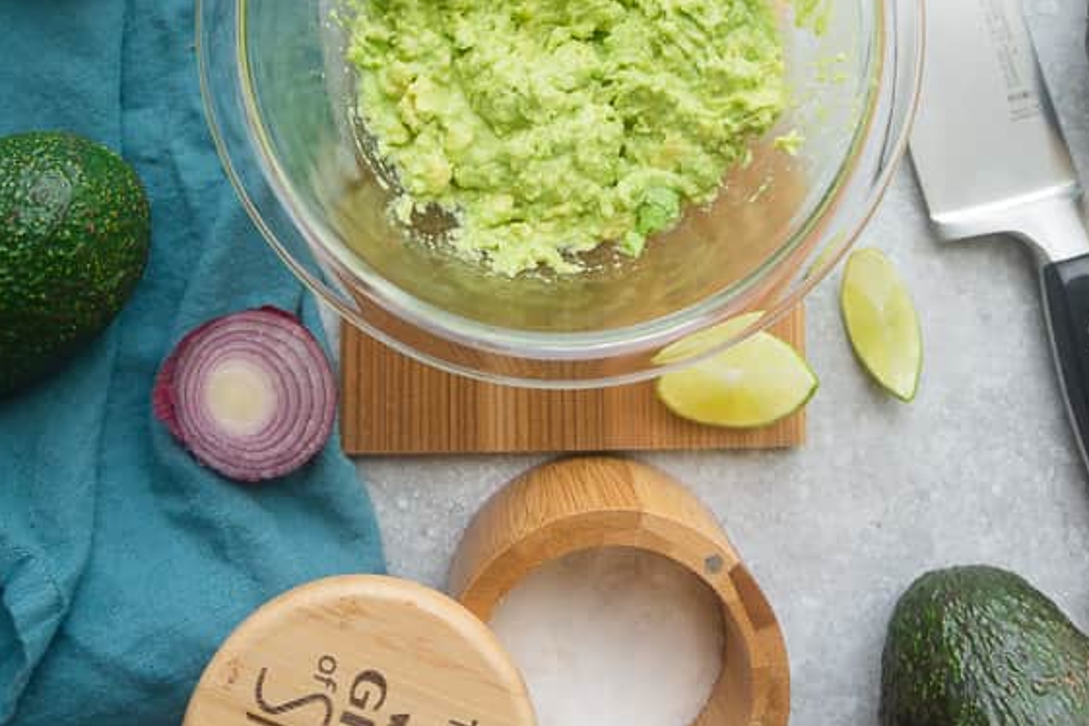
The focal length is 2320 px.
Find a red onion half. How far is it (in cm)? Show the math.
Pixel: (249, 395)
Edges: (154, 383), (336, 406)
Span in the image = √((336 − 154)² + (406 − 383)²) = 183 px
Actual span ≈ 5.5 cm
Distance = focal length × actual span ÷ span in the image = 2320 × 5.5 ÷ 183 = 69.7 cm
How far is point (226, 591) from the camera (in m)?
0.692
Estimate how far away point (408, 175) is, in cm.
67.6
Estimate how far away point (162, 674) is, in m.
0.686
